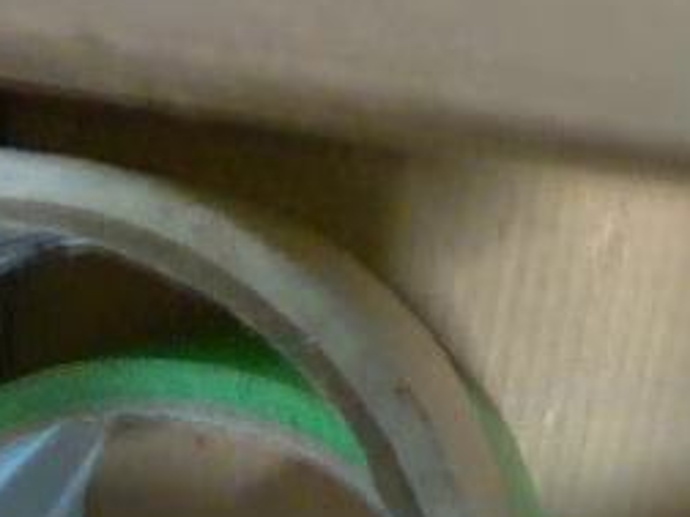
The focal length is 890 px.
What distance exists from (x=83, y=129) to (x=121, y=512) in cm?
6.7

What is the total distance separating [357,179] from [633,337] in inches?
2.07

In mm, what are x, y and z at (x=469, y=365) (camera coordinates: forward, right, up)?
(148, 21, -18)

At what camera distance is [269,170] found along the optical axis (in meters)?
0.153

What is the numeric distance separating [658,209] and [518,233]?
2.3 centimetres

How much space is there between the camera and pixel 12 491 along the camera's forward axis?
0.489 ft

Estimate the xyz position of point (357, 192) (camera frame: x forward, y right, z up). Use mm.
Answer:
(150, 3, 11)

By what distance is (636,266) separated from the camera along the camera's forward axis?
0.460 feet

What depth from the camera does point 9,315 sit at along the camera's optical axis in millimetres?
164

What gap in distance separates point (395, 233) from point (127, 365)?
0.051 m

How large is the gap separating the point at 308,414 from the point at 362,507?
5.0 centimetres

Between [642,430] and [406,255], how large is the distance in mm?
49

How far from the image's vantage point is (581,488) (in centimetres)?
14.5

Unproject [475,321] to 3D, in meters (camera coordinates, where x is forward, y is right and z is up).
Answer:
(0.147, 0.022, -0.011)

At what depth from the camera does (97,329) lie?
0.527 ft

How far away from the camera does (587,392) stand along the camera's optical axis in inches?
5.66

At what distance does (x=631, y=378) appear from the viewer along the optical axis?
0.466 feet

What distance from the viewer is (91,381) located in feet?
0.384
